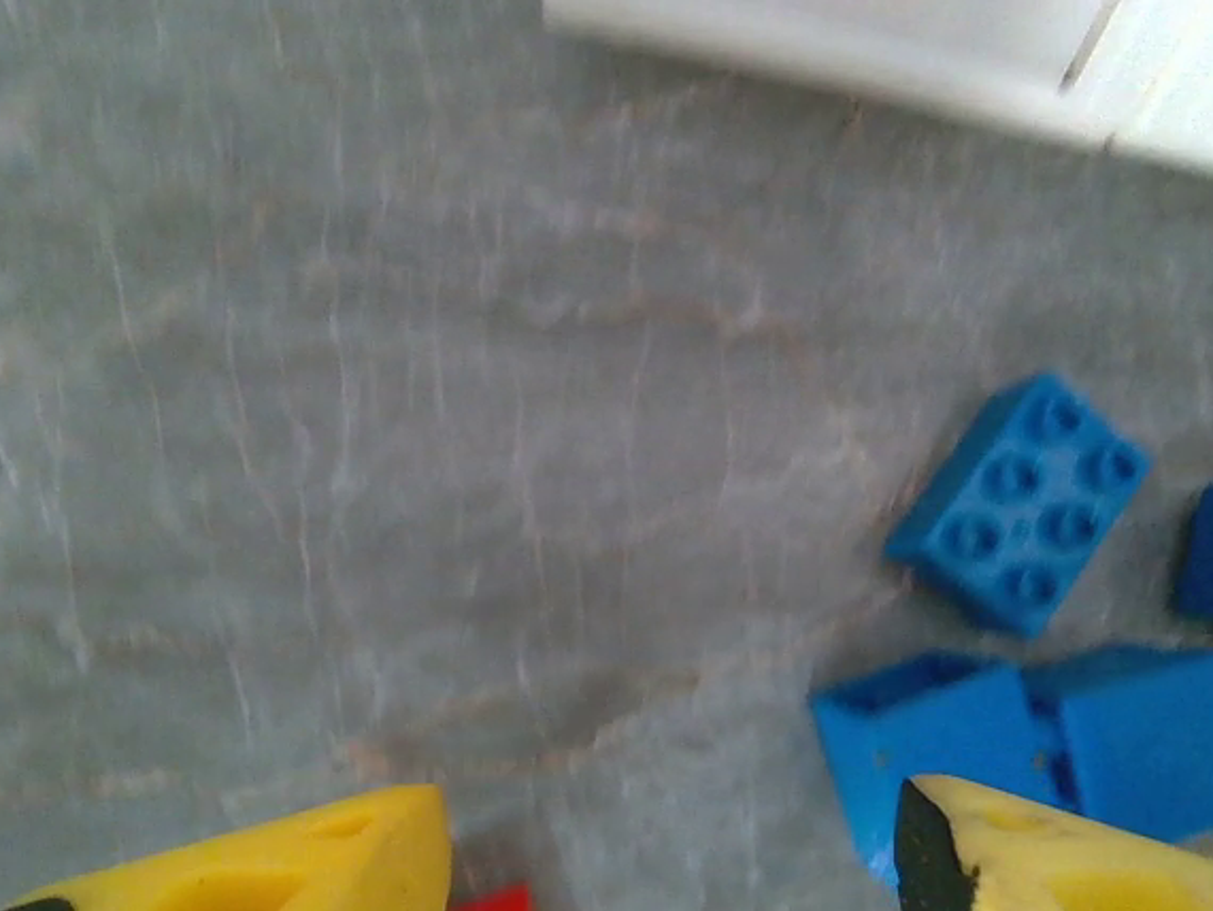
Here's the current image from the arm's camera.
Q: Would a small pan to the right move the blue lego seen at (x=1007, y=526) closer to the edge of the picture?
A: no
Q: To crop the blue lego seen at (x=1007, y=526) out of the photo while keeping the blue brick seen at (x=1154, y=754), which edge should you trim from: bottom or top?
A: top
